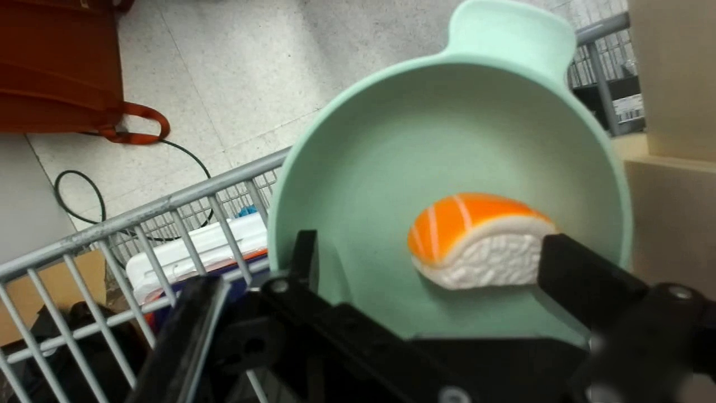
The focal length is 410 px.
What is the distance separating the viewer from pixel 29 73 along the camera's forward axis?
0.66 m

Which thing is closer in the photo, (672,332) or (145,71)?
(672,332)

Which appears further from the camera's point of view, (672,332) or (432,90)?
(432,90)

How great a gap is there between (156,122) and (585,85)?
851mm

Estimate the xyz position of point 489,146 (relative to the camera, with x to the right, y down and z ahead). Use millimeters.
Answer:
(51, -21, 157)

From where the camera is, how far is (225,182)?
189mm

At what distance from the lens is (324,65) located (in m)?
0.86

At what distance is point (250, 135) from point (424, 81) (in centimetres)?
79.7

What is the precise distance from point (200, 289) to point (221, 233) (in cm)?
54.0

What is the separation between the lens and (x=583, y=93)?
67.7cm

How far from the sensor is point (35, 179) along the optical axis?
2.904ft

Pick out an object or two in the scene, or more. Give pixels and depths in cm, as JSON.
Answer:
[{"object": "round pale green vessel", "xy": [363, 162], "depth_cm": 16.1}, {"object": "apple slice", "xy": [475, 252], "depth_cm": 15.0}]

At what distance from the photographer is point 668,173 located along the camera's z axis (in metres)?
0.15

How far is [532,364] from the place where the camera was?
88 mm

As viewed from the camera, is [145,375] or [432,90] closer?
[145,375]

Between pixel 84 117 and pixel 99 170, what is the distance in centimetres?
16.6

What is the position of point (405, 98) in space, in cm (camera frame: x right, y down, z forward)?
(1.7, -3.7, 14.6)

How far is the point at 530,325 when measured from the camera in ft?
0.51
